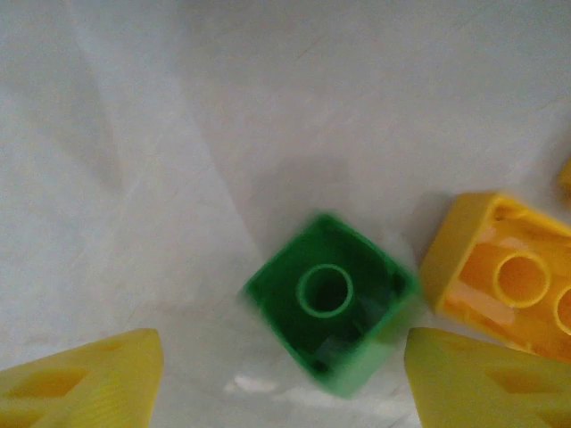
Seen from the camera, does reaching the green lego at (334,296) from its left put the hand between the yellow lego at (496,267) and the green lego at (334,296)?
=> No
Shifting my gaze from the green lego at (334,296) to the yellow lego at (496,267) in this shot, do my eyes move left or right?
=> Right
